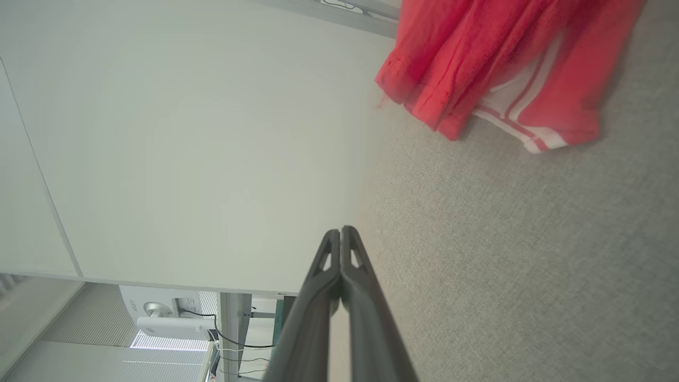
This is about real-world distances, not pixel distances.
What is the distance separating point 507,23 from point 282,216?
80.9 centimetres

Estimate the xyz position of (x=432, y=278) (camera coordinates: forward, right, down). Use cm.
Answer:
(22.7, 8.2, 5.8)

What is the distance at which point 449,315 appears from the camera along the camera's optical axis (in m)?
0.21

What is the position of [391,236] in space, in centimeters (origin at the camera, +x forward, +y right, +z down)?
(30.8, 6.2, 2.9)

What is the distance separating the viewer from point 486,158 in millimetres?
184

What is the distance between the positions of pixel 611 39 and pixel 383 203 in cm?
25.1

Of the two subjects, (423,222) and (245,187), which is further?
(245,187)

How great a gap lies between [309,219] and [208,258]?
1.258ft

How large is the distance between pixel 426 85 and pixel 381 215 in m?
0.20

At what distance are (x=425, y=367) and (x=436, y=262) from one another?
0.302 feet

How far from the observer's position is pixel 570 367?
12.8cm

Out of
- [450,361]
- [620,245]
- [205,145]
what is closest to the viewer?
[620,245]

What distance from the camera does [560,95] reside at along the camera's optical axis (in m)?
0.13

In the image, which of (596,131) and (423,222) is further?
(423,222)

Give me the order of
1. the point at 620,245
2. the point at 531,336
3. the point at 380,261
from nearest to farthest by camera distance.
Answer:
the point at 620,245
the point at 531,336
the point at 380,261

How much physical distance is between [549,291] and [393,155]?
0.738ft

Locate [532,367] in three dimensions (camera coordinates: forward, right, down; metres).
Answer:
(0.145, 0.111, 0.090)

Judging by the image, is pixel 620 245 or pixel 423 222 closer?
pixel 620 245

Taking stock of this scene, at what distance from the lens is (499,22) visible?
4.89 inches

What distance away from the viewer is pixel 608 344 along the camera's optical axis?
0.374 feet

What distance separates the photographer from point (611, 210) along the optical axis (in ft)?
0.38

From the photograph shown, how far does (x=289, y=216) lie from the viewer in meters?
0.88

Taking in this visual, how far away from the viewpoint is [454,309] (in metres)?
0.20
